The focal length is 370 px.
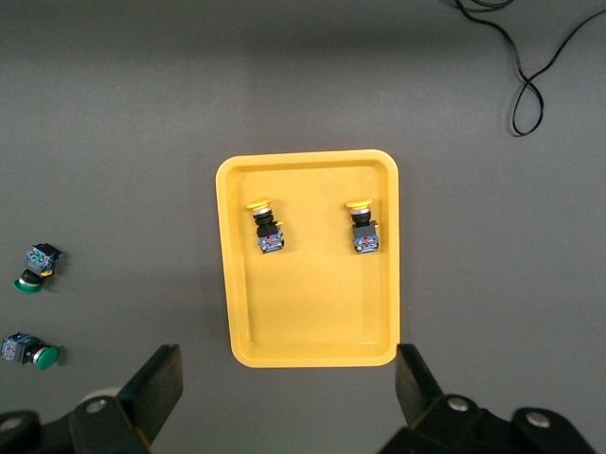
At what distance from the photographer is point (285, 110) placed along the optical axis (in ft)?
1.793

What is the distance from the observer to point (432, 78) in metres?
0.524

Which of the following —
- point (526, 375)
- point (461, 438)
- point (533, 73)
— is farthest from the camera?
point (526, 375)

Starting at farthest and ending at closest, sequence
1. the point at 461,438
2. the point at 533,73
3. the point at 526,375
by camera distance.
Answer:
the point at 526,375 → the point at 533,73 → the point at 461,438

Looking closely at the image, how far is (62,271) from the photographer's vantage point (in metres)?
0.617

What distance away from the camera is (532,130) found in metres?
0.526

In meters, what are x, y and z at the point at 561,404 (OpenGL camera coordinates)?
(0.418, -0.289, -0.594)

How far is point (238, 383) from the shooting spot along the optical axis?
2.063 ft

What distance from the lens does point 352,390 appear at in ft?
2.019

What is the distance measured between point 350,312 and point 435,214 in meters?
0.203

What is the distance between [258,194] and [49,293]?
16.02 inches

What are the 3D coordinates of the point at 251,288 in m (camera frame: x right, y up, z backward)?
(-0.088, -0.097, -0.594)

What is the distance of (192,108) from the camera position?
556mm

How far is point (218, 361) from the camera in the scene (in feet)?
2.048

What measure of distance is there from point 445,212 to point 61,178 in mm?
613

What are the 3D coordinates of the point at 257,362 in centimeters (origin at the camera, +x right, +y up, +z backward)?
(-7.8, -21.7, -59.0)

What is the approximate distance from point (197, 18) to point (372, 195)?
368 mm

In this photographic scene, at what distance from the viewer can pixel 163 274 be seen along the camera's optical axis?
23.79 inches

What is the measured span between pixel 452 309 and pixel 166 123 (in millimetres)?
534

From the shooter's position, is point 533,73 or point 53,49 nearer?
point 533,73

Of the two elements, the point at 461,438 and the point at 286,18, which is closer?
the point at 461,438

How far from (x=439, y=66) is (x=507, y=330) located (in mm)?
420

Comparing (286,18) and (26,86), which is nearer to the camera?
(286,18)
